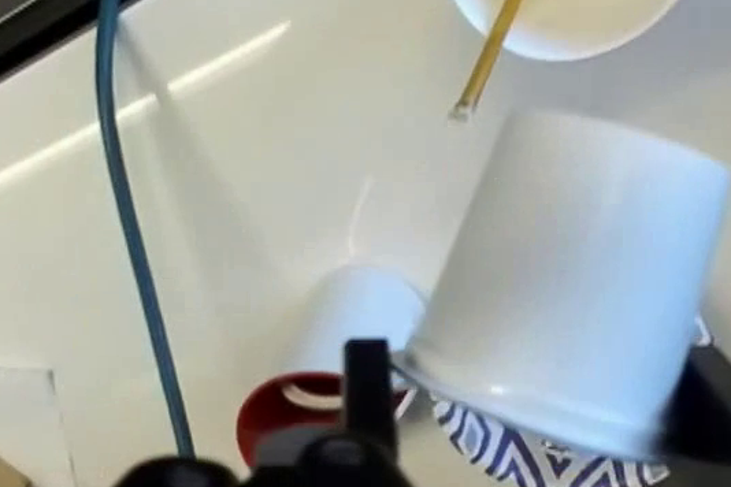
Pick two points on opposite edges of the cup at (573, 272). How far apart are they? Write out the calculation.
Actual span ≈ 5.1 cm
Opposite edges: (519, 429), (624, 126)
Apparent span = sqrt((624 - 519)^2 + (429 - 126)^2) = 321 px
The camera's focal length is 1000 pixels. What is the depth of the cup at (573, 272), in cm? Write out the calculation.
Distance = focal length * actual span / apparent span = 1000 * 5.1 / 321 = 15.9 cm
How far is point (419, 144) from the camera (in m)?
0.502
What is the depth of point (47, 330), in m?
0.612
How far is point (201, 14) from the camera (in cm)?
48.9
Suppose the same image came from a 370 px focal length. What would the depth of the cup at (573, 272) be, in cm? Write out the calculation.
Distance = focal length * actual span / apparent span = 370 * 5.1 / 321 = 5.9 cm
